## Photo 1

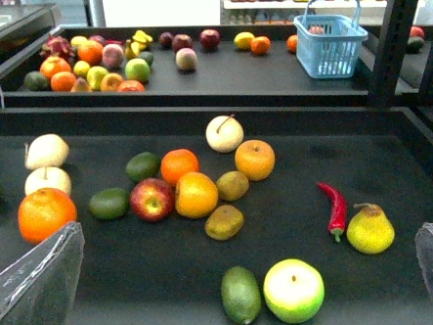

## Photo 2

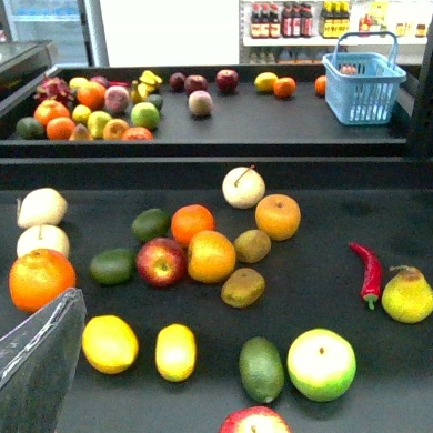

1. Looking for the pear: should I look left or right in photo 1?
Left
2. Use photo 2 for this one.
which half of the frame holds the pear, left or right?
Right
